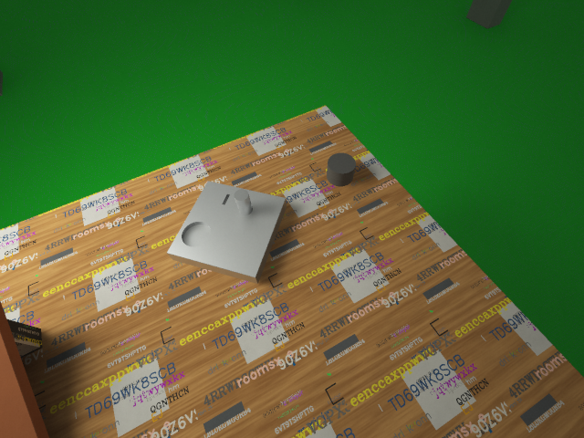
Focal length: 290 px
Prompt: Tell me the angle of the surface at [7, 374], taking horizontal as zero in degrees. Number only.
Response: 22

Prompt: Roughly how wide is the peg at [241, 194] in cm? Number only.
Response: 2.4

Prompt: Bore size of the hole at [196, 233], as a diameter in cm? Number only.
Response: 5.0

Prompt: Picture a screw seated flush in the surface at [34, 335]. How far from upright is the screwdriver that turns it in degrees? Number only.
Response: 90

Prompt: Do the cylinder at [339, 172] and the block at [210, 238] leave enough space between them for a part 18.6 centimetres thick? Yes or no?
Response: no

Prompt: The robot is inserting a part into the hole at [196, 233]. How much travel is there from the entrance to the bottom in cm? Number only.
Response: 0.9

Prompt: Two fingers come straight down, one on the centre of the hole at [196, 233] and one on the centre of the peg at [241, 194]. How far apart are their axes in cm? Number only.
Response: 9.5

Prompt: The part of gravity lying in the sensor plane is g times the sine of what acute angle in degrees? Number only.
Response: 32

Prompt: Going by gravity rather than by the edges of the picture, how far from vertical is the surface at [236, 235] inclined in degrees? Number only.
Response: 90

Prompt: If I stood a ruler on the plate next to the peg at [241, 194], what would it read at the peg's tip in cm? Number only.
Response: 4.4

